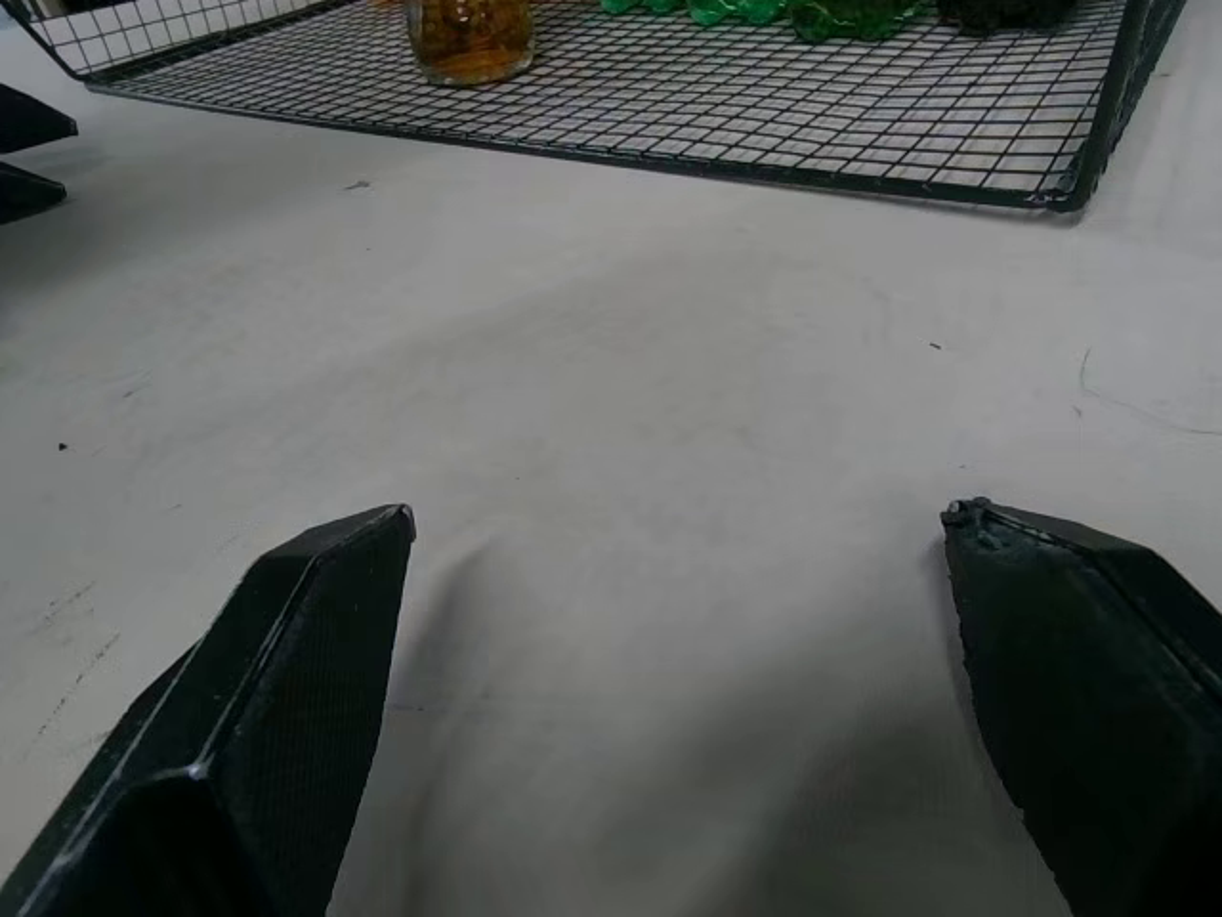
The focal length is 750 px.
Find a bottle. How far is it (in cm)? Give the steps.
Location: (468, 42)
Edges: (411, 42), (533, 42)
Size in the image = 533 − 411 = 122 px
Physical size ≈ 5.2 cm
Distance = focal length × physical size ÷ size in the image = 750 × 5.2 ÷ 122 = 32.0 cm
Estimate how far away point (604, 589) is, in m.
0.115
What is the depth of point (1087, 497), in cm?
11.5
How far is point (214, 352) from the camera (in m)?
0.187
